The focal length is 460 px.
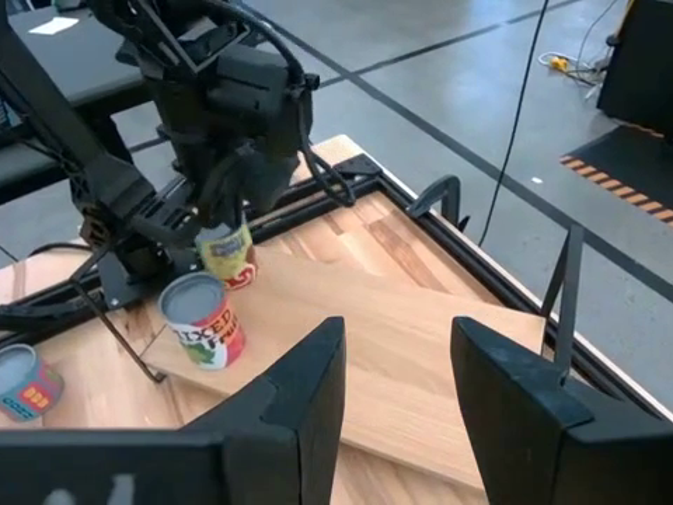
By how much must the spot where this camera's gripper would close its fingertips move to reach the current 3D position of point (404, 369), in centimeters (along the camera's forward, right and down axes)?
(35.5, 5.4, 10.0)

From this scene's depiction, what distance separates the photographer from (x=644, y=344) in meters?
1.42

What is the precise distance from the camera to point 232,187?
432 mm

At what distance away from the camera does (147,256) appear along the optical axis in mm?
609

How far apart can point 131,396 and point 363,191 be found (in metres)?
0.44

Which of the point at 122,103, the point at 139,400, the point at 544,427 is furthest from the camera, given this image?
the point at 122,103

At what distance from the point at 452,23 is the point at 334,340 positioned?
13.214ft

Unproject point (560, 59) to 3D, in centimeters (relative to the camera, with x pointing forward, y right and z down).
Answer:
(292.7, 147.5, -127.0)

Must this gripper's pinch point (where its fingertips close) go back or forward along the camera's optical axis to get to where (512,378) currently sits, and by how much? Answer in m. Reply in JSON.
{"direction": "back", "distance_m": 0.036}

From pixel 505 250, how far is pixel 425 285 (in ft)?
4.36

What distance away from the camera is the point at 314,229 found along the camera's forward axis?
0.70m

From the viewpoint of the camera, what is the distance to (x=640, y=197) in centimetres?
189.6

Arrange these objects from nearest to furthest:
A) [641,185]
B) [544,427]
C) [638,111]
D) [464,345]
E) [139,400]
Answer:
[544,427] < [464,345] < [139,400] < [641,185] < [638,111]

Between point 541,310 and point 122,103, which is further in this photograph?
point 122,103

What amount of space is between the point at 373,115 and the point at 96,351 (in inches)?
92.89

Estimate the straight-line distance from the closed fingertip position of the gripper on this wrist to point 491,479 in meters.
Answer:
0.04

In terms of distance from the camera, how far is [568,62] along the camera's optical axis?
9.470 ft

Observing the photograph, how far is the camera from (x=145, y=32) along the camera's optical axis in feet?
1.03

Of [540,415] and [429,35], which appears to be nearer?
[540,415]

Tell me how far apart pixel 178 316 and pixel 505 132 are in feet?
7.70

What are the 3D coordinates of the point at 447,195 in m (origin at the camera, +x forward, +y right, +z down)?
(0.690, 0.171, -0.086)

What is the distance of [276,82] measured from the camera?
33.3 cm

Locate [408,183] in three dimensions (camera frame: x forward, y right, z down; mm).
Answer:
(2191, 350, -333)

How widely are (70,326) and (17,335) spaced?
6.1cm

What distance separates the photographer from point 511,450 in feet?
0.24

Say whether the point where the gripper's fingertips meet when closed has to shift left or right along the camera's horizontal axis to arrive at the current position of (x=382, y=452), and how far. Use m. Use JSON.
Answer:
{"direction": "right", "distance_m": 0.025}
